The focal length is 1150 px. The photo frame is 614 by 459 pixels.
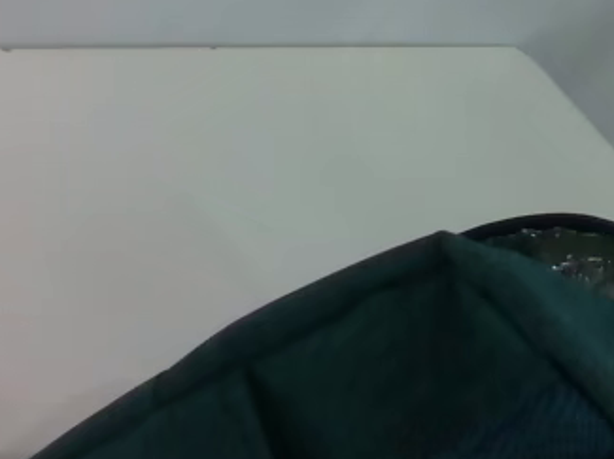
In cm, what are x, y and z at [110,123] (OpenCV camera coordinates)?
(-8.6, -4.7, 51.1)

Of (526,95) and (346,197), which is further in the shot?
(526,95)

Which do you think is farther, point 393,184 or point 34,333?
point 393,184

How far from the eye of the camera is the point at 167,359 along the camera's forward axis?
17.23 inches

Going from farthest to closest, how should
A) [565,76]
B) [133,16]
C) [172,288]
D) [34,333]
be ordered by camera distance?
1. [565,76]
2. [133,16]
3. [172,288]
4. [34,333]

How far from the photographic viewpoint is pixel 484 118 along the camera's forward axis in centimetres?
77.1

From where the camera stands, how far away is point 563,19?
91.6 centimetres

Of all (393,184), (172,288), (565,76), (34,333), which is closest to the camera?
(34,333)

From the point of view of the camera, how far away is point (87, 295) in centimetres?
43.3

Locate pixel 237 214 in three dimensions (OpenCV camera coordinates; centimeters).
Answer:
(-3.2, -0.7, 52.4)

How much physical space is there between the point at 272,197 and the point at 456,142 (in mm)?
203

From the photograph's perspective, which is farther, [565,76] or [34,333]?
[565,76]

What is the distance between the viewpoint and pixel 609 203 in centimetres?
80.1

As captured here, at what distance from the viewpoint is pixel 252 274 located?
0.502 m

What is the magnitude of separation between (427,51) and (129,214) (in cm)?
36.1

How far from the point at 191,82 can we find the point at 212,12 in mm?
37

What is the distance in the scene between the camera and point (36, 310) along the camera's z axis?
41.3cm

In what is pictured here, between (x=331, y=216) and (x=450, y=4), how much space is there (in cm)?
24.2

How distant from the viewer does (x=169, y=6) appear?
1.793ft

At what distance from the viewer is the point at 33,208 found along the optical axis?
0.446 meters

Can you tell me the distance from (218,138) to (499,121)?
0.943 ft

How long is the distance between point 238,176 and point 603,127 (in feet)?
2.894

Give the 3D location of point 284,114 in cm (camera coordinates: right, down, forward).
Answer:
(-1.2, -6.1, 60.9)
